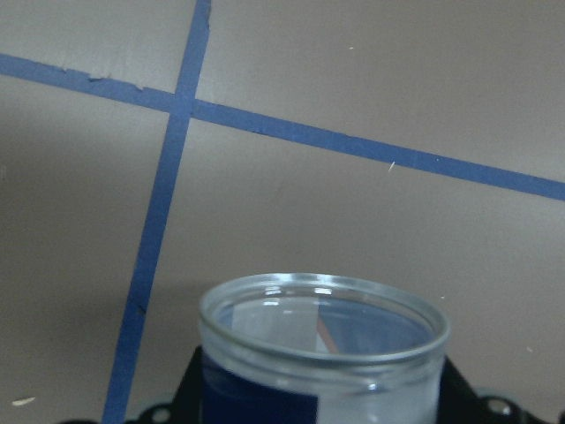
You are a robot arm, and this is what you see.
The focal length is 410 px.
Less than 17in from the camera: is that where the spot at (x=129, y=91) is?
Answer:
Yes.
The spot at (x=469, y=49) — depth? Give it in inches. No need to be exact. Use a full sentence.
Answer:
Along the camera's viewing axis, the spot at (x=469, y=49) is 9in out.
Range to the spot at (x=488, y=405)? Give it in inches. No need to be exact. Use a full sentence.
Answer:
The spot at (x=488, y=405) lies at roughly 4in from the camera.
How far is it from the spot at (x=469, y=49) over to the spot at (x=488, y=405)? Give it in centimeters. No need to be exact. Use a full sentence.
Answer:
The actual distance between the spot at (x=469, y=49) and the spot at (x=488, y=405) is close to 18cm.
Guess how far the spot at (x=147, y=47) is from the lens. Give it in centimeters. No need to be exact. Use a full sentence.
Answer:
Looking through the camera, the spot at (x=147, y=47) is about 20cm away.
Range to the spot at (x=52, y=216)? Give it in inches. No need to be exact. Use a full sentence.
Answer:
The distance from the camera to the spot at (x=52, y=216) is 7in.
